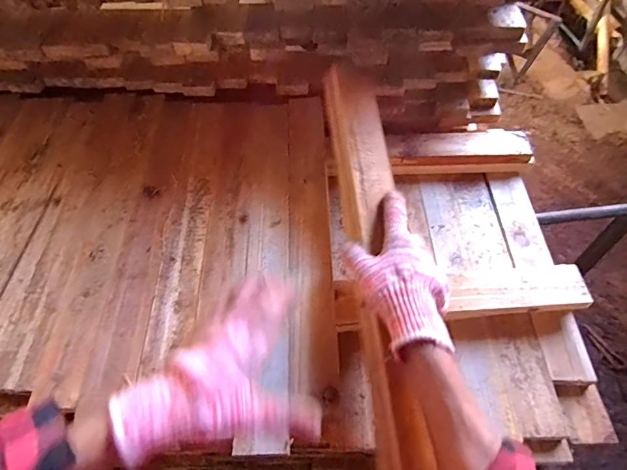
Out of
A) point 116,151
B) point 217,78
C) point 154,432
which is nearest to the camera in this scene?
point 154,432

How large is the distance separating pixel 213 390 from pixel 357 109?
37.6cm

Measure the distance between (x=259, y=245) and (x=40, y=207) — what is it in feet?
1.017

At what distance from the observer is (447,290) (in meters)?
0.414

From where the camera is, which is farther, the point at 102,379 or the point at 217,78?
the point at 217,78

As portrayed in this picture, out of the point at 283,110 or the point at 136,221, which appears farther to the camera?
the point at 283,110

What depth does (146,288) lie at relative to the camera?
485 mm

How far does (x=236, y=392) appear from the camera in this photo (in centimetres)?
33.2

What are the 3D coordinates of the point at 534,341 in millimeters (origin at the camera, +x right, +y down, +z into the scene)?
(270, 130, 507)

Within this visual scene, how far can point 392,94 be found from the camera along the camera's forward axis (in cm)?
65.9

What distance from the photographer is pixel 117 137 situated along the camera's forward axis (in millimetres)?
645

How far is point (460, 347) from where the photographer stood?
20.04 inches

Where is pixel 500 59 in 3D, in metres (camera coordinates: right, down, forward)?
(0.312, -0.293, 0.692)

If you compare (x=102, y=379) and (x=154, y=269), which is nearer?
(x=102, y=379)

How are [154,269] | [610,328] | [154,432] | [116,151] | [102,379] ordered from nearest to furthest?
[154,432] < [102,379] < [154,269] < [116,151] < [610,328]

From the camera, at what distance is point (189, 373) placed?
33.3cm

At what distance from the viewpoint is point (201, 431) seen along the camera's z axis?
0.315 m

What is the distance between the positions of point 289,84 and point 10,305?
0.495 m

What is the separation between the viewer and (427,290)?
1.258 ft

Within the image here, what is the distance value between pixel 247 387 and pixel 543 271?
16.20 inches

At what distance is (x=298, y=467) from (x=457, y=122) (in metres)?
0.619

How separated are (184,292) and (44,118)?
0.440m

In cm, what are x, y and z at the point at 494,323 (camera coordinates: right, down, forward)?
(22.7, 11.1, 52.1)
